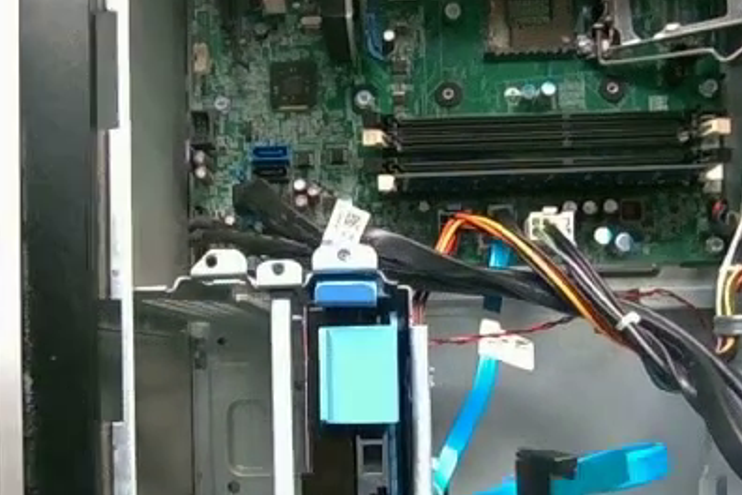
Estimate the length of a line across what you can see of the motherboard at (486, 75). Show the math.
Actual size ≈ 24.3 cm
Opposite edges: (192, 75), (722, 75)
Size in the image = 722 - 192 = 530 px
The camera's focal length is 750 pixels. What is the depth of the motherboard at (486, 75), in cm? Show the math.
Depth = focal length × actual size / size in the image = 750 × 24.3 / 530 = 34.4 cm
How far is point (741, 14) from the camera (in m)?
0.311
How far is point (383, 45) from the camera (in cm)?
33.9
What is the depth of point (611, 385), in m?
0.353
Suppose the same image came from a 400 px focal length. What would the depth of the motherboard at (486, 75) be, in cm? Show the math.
Depth = focal length × actual size / size in the image = 400 × 24.3 / 530 = 18.3 cm
